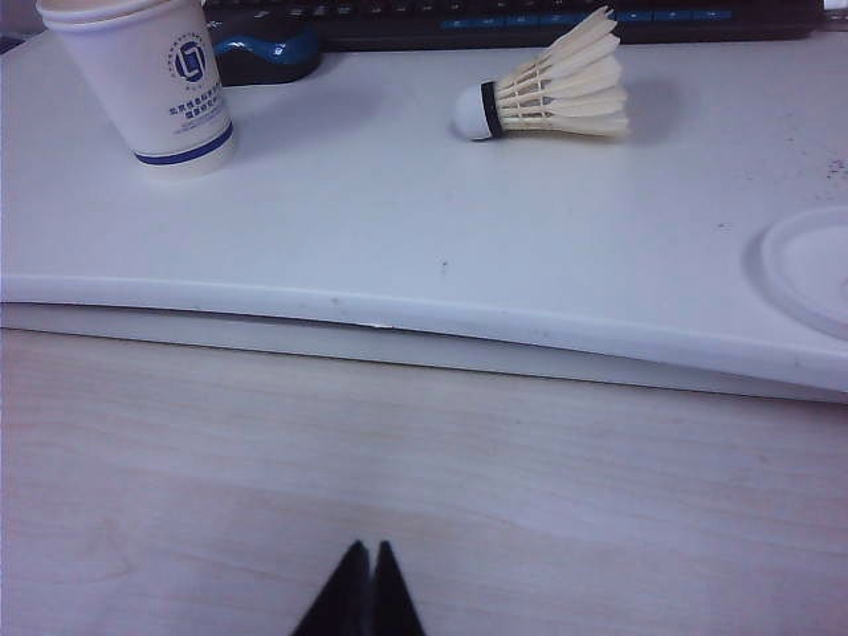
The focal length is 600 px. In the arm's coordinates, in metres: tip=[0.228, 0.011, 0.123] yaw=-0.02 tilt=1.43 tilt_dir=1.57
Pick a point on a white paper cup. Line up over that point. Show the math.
White paper cup: pixel (145, 81)
Where the gripper would land: below the picture
Error right in the picture ≈ -0.133 m
Error up in the picture ≈ 0.240 m
Picture right, in the arm's axes = (cos(yaw), sin(yaw)) = (cos(-0.02), sin(-0.02)) = (1.000, -0.020)
Picture up, in the arm's axes = (-sin(yaw), cos(yaw)) = (0.020, 1.000)
Move = error right × picture right + error up × picture up = -0.133 × (1.000, -0.020) + 0.240 × (0.020, 1.000) = (-0.128, 0.243) m
Target = tip + move = (0.228, 0.011) + (-0.128, 0.243) = (0.100, 0.254) m
Length of the move = √((-0.128)² + 0.243²) = 0.275 m
Lined up to begin with (within 0.02 m)? 0.275 ≥ 0.02, so no
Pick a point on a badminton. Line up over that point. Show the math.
Badminton: pixel (542, 89)
Where the gripper would land: below the picture
Error right in the picture ≈ 0.055 m
Error up in the picture ≈ 0.250 m
Picture right, in the arm's axes = (cos(yaw), sin(yaw)) = (cos(-0.02), sin(-0.02)) = (1.000, -0.020)
Picture up, in the arm's axes = (-sin(yaw), cos(yaw)) = (0.020, 1.000)
Move = error right × picture right + error up × picture up = 0.055 × (1.000, -0.020) + 0.250 × (0.020, 1.000) = (0.060, 0.249) m
Target = tip + move = (0.228, 0.011) + (0.060, 0.249) = (0.288, 0.260) m
Length of the move = √(0.060² + 0.249²) = 0.256 m
Lined up to begin with (within 0.02 m)? 0.256 ≥ 0.02, so no
